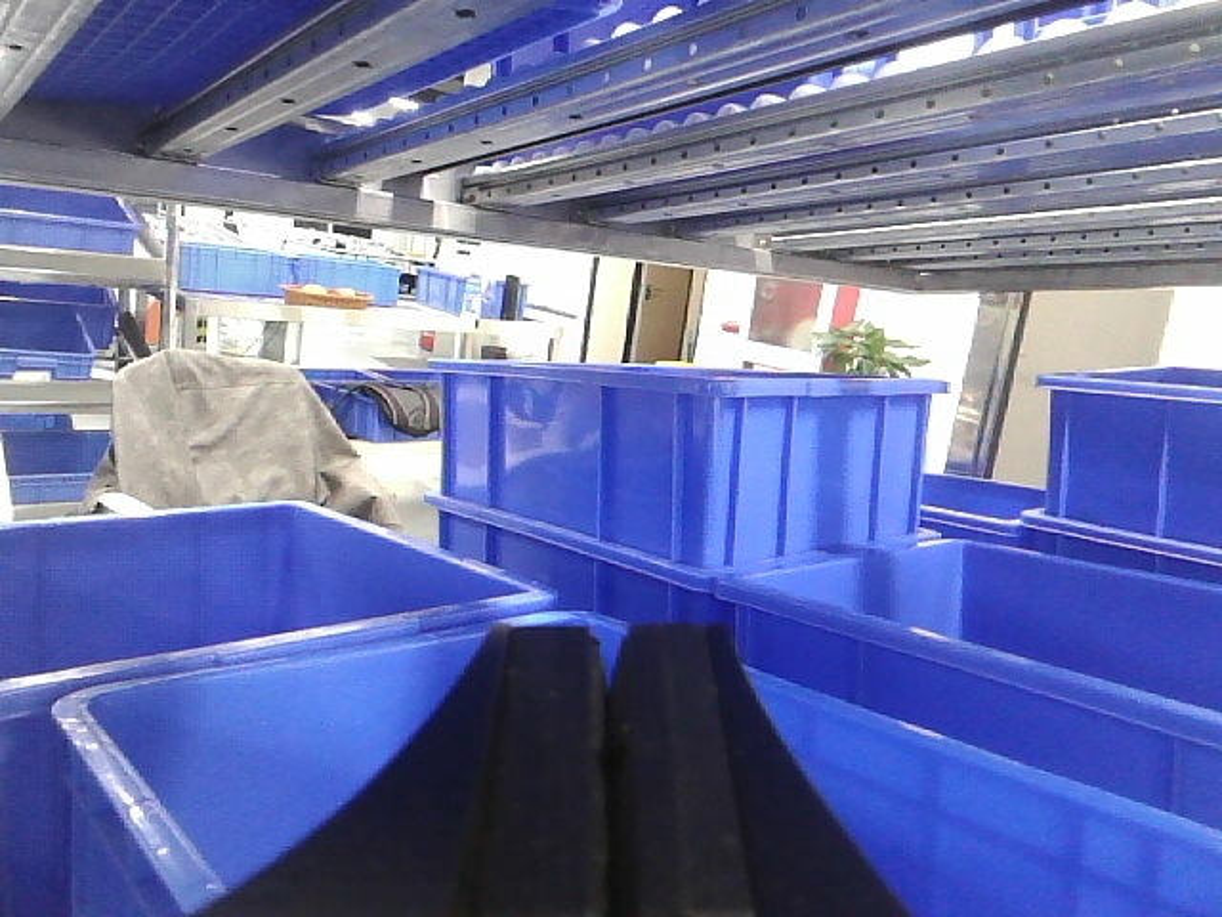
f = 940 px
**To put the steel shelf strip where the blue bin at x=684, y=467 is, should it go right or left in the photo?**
Left.

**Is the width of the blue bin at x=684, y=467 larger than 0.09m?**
Yes.

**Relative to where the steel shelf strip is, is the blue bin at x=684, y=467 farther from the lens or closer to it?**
Farther.

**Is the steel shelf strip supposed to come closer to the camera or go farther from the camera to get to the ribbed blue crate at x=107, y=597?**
Farther.

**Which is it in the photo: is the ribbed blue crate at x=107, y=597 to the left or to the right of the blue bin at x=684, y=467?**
Left.

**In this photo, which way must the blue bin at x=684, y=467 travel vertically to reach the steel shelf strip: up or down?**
Up.

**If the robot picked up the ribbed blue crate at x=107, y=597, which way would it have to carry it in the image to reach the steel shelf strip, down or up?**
Up.

